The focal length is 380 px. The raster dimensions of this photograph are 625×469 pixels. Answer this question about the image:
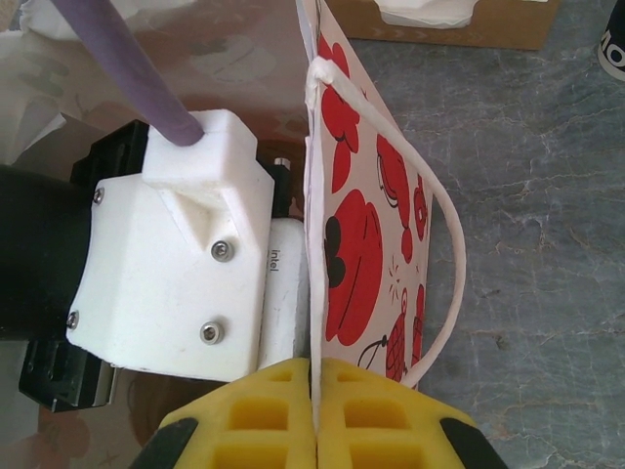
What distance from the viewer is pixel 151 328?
0.10 meters

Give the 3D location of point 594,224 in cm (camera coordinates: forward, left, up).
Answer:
(29.3, -21.6, 0.5)

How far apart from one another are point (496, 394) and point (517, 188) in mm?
164

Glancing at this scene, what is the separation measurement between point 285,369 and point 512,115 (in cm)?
33.4

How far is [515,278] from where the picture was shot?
29.9cm

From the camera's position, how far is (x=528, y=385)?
0.28 metres

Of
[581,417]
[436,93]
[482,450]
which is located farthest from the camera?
[436,93]

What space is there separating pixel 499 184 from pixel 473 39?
5.50 inches

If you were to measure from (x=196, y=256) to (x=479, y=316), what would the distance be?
0.871 ft

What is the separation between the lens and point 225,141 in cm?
8.0

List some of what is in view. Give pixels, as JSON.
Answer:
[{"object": "white cord handle", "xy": [461, 264]}]

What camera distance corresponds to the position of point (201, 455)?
5.5 centimetres

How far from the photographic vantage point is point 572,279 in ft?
0.94

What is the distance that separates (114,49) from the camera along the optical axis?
0.199 ft

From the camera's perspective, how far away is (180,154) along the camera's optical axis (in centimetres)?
8.1

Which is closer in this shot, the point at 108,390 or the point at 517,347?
the point at 108,390

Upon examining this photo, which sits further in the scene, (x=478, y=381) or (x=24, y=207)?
(x=478, y=381)

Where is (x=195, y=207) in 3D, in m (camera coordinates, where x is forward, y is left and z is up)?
(0.093, 0.029, 0.006)
